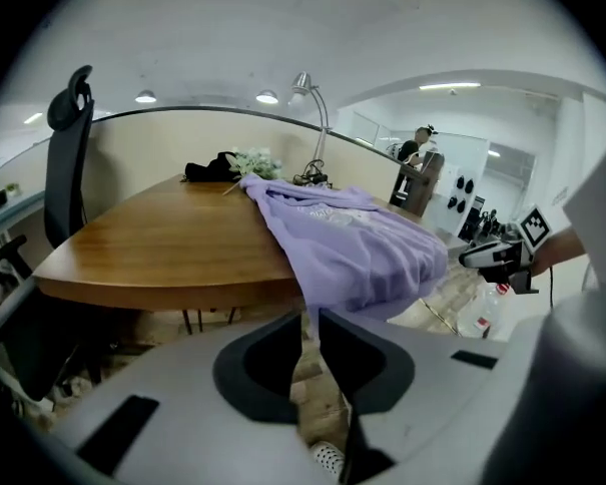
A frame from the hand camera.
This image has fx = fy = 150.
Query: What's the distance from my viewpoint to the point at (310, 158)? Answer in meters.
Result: About 0.631 m
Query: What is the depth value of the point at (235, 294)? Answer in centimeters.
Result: About 11.2 cm
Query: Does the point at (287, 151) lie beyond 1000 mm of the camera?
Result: No
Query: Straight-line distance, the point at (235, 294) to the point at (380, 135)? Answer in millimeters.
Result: About 4719 mm
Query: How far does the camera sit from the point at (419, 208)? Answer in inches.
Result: About 48.8 in
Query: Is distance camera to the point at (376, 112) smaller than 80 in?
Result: No
